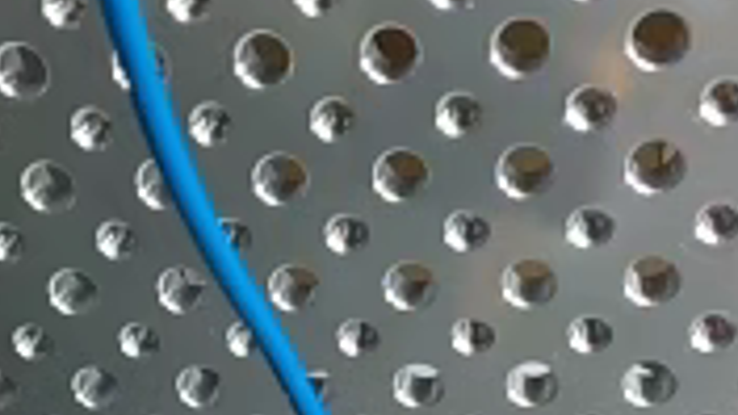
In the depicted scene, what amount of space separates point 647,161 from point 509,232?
2.5 cm

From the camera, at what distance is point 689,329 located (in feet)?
0.691

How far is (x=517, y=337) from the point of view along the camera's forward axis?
215 mm

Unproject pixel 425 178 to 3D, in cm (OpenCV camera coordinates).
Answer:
(0.9, -0.5, 20.6)

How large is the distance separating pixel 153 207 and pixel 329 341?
38 mm

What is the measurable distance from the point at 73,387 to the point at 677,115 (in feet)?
0.385

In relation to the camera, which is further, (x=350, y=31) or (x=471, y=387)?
(x=471, y=387)

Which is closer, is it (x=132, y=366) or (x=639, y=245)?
(x=639, y=245)

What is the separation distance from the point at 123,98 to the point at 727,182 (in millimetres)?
97

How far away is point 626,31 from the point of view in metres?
0.191

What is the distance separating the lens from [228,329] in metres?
0.221

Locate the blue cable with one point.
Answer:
(190,194)

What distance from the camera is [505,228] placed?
20.7cm

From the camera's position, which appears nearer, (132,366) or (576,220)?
(576,220)

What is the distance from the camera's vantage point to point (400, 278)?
0.218 m

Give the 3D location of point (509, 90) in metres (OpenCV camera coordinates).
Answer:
(0.022, -0.018, 0.197)

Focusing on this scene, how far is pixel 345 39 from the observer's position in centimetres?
19.7

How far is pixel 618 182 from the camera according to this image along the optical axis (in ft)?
0.661
